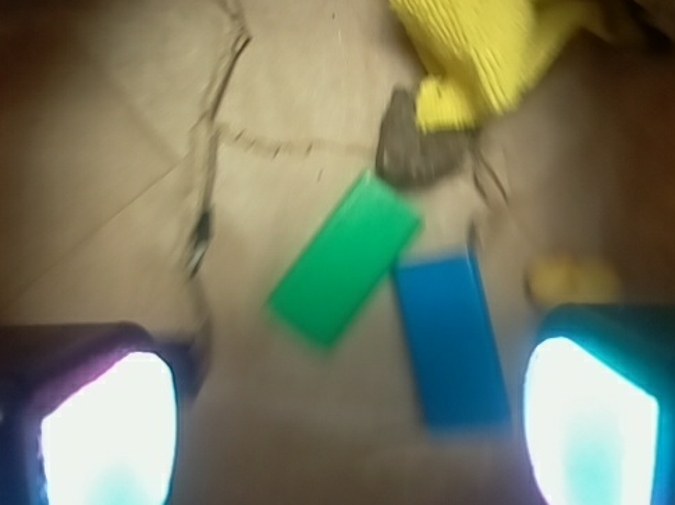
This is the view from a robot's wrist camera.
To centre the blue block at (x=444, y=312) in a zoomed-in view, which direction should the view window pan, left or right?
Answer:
Right
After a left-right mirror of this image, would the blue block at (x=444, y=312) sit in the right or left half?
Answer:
Left
